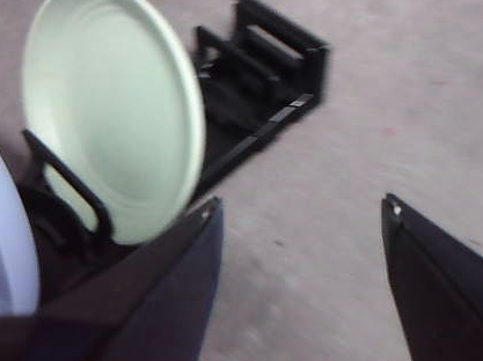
With respect to the gripper tips, the lateral displacement of the green plate @ [110, 86] is 15.1cm left.
The green plate @ [110, 86] sits 41.3cm from the camera.
